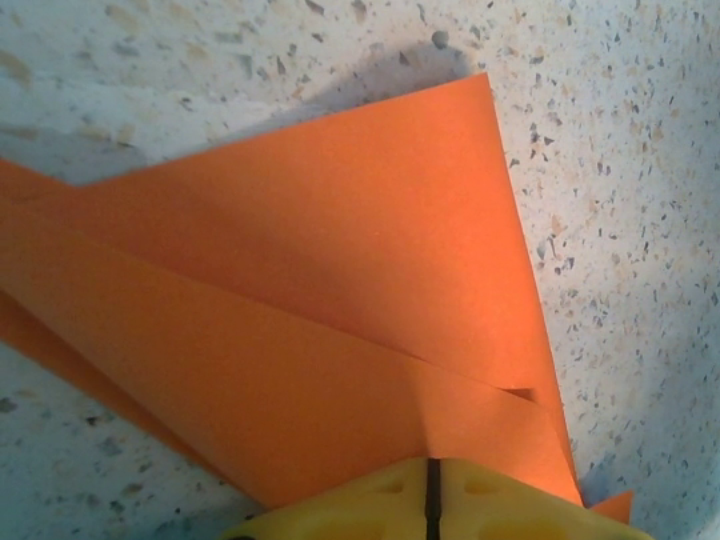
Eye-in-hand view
The orange paper at <334, 320>, left or right of the fingertips, and how much, in mm? No need to be exact. Return JSON. Positive means right.
Answer:
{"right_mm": -15}
Estimate the vertical offset, in the gripper frame, from the end-effector axis to the orange paper at <334, 320>. Use mm. No need to be exact. Return JSON. Positive means down.
Answer:
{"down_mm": -34}
